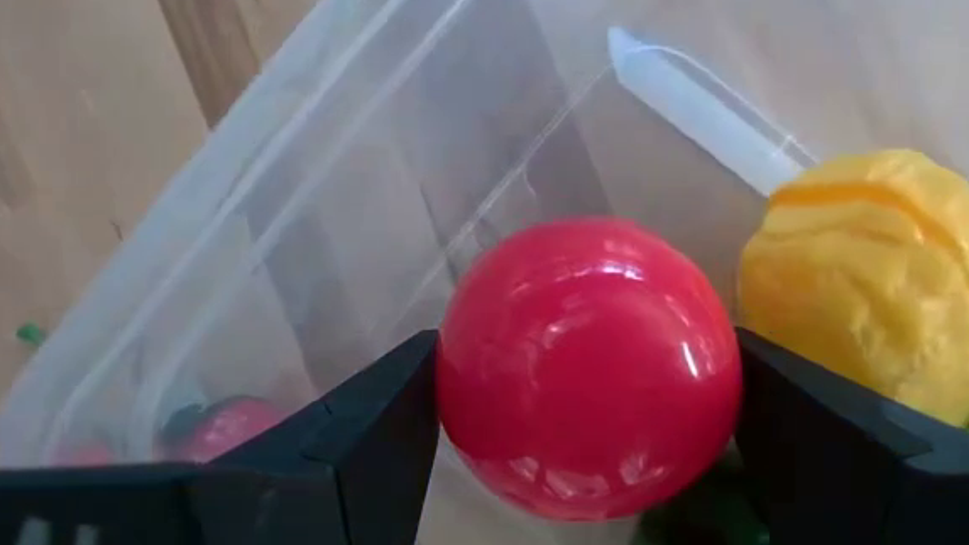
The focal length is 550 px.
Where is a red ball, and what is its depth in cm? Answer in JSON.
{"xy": [587, 361], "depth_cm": 8.1}
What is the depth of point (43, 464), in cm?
14.3
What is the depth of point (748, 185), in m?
0.140
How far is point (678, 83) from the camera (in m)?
0.140
